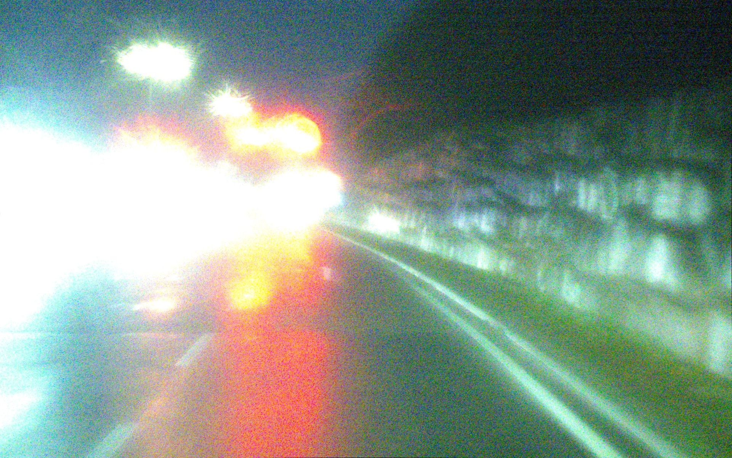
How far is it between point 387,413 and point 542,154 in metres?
12.7

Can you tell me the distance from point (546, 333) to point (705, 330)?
3.10 m

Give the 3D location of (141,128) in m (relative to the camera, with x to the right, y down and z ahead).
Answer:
(-9.52, -4.06, 55.91)

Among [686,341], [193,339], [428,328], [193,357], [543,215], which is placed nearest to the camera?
[686,341]

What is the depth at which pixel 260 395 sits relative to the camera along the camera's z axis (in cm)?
1013

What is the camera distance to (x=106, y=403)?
9588 millimetres

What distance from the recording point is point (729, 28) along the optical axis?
2242cm

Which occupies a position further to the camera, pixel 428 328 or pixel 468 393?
pixel 428 328

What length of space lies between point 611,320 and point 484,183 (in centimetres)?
1302

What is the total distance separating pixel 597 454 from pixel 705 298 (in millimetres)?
3710

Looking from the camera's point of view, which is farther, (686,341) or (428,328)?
(428,328)

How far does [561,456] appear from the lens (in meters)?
7.82

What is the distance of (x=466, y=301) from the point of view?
19198 mm

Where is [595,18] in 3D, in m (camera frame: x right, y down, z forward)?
(4.97, -4.39, 28.01)

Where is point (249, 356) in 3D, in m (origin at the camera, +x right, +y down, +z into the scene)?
(-1.08, 1.24, 12.36)

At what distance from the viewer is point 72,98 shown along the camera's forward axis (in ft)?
181

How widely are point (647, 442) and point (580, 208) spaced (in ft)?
32.3

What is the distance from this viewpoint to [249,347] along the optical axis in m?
13.4

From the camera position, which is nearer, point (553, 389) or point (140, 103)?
point (553, 389)

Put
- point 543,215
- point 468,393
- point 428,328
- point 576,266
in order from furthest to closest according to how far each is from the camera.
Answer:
point 543,215 > point 576,266 > point 428,328 > point 468,393

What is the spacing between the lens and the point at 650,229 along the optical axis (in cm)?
1378

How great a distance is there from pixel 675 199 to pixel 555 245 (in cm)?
641

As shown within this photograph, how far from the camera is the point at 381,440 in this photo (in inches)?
329
